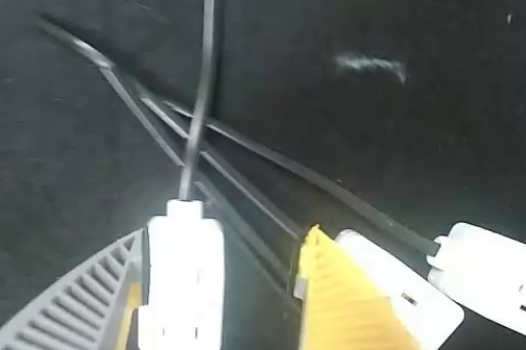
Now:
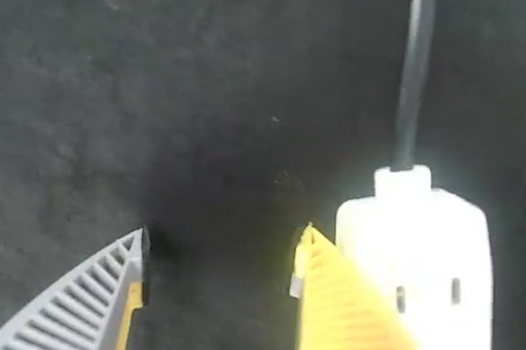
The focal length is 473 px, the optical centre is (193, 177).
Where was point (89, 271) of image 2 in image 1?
on the gripper
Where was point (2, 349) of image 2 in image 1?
on the gripper
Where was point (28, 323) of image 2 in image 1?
on the gripper
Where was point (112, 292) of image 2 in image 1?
on the gripper
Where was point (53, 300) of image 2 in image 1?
on the gripper
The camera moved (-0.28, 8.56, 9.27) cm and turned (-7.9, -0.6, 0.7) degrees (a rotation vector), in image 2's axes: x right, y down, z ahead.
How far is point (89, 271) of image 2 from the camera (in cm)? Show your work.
Match in image 1: it moves with the camera, so can't triangulate
Depth: about 10.4 cm
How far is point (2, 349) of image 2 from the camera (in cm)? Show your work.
Match in image 1: it moves with the camera, so can't triangulate
Depth: about 8.5 cm
